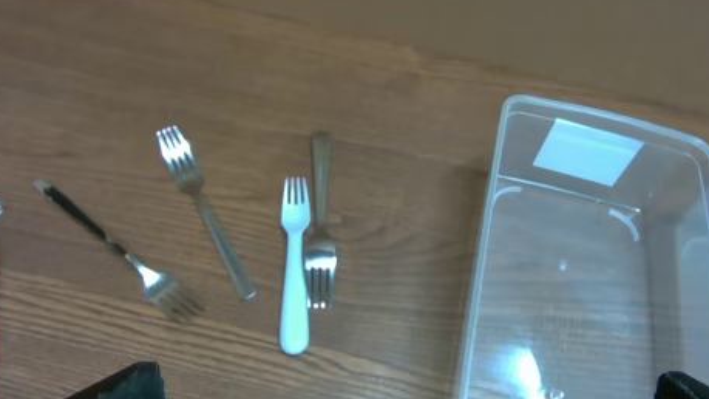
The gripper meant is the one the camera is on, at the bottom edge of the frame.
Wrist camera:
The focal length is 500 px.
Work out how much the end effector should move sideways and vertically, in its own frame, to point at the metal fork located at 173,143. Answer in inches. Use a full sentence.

To center the metal fork located at 173,143 on the tool axis, the gripper moves 8.7 inches to the left and 2.9 inches down.

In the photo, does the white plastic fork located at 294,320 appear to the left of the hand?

Yes.

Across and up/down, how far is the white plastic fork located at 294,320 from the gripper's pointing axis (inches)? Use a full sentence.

The in-plane displacement from the gripper axis to the white plastic fork located at 294,320 amounts to 3.6 inches to the left and 7.0 inches down.

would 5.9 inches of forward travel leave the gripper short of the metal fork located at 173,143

Yes.

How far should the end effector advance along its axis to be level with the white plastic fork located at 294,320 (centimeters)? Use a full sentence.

The axial distance from the jaws to the white plastic fork located at 294,320 is 24.4 centimeters.

